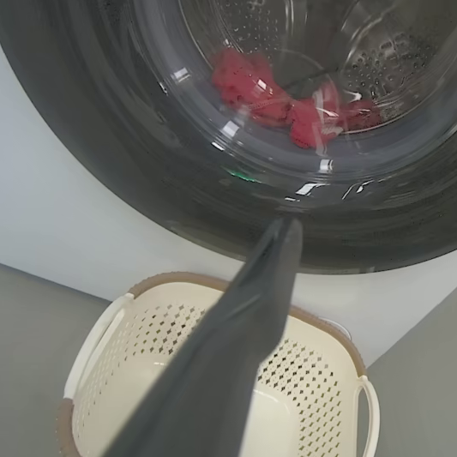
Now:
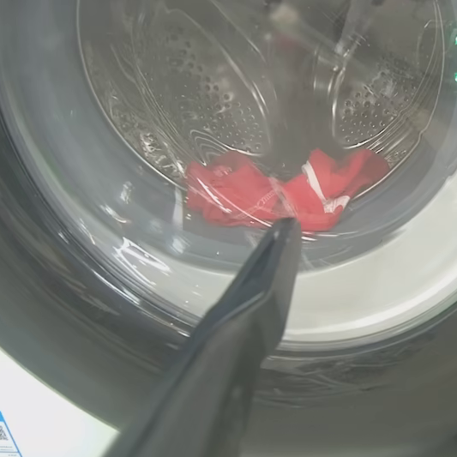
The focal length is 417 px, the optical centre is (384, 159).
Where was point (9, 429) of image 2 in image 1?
out of view
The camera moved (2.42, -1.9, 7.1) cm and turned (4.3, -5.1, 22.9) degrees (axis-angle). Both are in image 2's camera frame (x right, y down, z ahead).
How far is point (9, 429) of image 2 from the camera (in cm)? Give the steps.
Match in image 1: out of view, so can't triangulate
Depth by eye ≈ 36.1 cm
